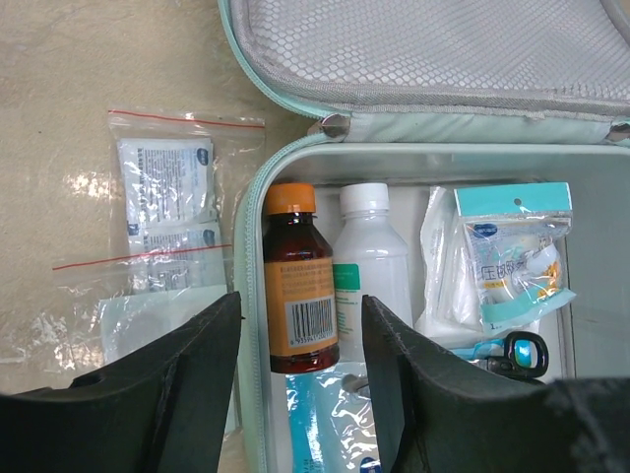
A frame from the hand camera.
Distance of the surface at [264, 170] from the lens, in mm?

160 mm.

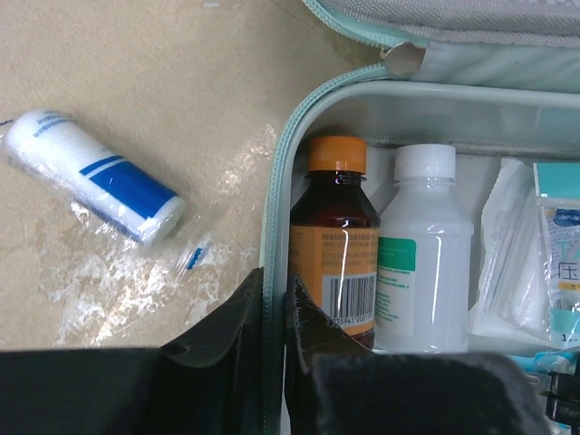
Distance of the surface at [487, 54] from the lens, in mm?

120 mm.

